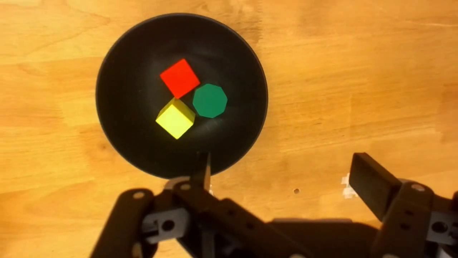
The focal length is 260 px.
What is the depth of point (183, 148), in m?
0.325
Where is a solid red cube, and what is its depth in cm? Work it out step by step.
Position in the image: (179, 77)
Opposite edges: (171, 66), (189, 91)
Size in pixels = √((189 - 171)² + (91 - 66)²) = 31 px
True size ≈ 3.3 cm
Depth = focal length × true size / size in pixels = 260 × 3.3 / 31 = 27.7 cm
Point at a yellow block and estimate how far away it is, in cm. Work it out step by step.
Position in the image: (175, 116)
Opposite edges: (164, 107), (188, 128)
Size in pixels = √((188 - 164)² + (128 - 107)²) = 32 px
True size ≈ 3.5 cm
Depth = focal length × true size / size in pixels = 260 × 3.5 / 32 = 28.4 cm
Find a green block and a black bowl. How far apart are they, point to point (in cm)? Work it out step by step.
Green block: at (210, 99), depth ≈ 30.5 cm
Black bowl: at (174, 37), depth ≈ 27.7 cm
Difference across the image ≈ 7.2 cm
Depth difference = 30.5 - 27.7 = 2.8 cm
Straight-line distance = √(difference across the image² + depth difference²) = √(7.2² + 2.8²) = 7.7 cm
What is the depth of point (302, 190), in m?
0.411
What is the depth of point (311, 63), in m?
0.340
